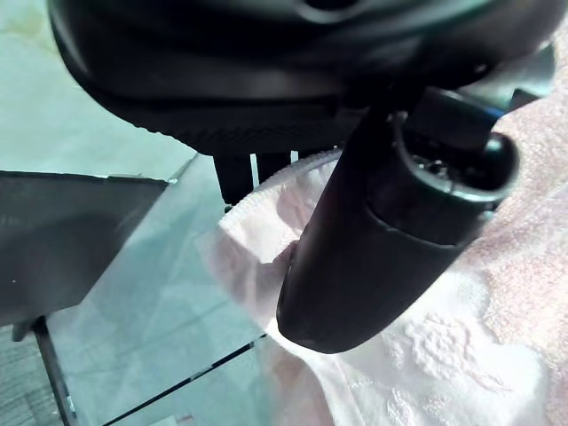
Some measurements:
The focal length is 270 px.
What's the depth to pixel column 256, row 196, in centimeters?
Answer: 10
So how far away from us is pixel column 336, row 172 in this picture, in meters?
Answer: 0.06
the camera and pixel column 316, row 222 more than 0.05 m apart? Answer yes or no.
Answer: Yes
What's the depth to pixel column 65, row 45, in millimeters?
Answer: 48
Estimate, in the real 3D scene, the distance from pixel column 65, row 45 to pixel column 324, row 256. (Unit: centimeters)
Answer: 7
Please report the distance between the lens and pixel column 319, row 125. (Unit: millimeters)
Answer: 65
